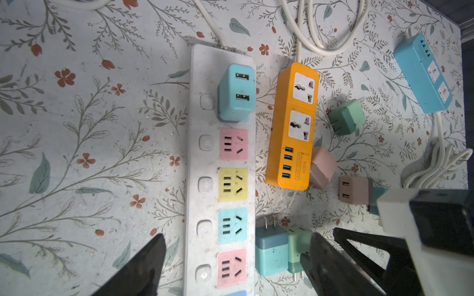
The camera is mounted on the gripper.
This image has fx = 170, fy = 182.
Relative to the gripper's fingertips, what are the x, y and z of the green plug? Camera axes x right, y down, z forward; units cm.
[17.1, -9.5, 16.3]

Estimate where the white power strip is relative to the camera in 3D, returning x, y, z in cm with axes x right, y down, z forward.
[-3.3, 1.7, 17.7]

